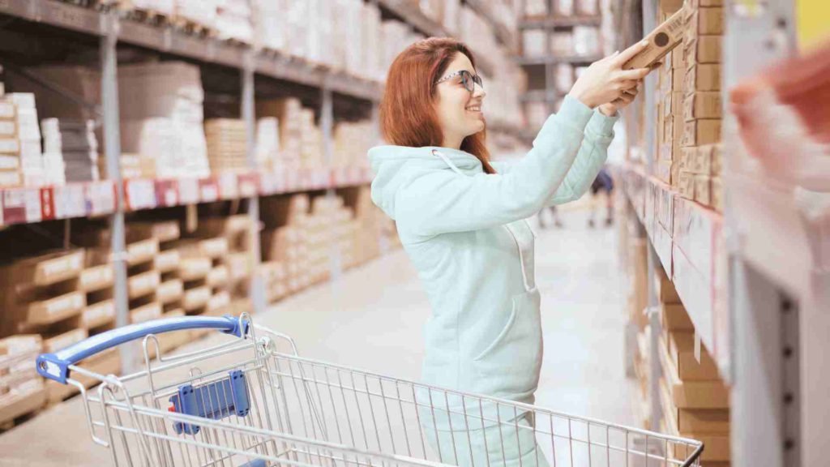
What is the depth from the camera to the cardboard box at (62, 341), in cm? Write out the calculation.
Edges: (43, 348), (88, 332)
Actual span across the view ≈ 20.9 cm
Span in the image = √((88 - 43)² + (348 - 332)²) = 48 px
Focal length ≈ 840 px
Depth = focal length × actual span / span in the image = 840 × 20.9 / 48 = 365.8 cm
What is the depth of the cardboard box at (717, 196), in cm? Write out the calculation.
Edges: (716, 177), (716, 211)
Actual span across the view ≈ 3.8 cm
Span in the image = 211 - 177 = 34 px
Depth = focal length × actual span / span in the image = 840 × 3.8 / 34 = 93.9 cm
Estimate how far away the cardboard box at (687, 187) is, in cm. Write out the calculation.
Edges: (686, 171), (685, 198)
Actual span across the view ≈ 4.0 cm
Span in the image = √((686 - 685)² + (198 - 171)²) = 27 px
Depth = focal length × actual span / span in the image = 840 × 4.0 / 27 = 124.4 cm
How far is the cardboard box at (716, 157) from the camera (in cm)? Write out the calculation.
Edges: (716, 143), (715, 176)
Actual span across the view ≈ 3.8 cm
Span in the image = √((716 - 715)² + (176 - 143)²) = 33 px
Depth = focal length × actual span / span in the image = 840 × 3.8 / 33 = 96.7 cm
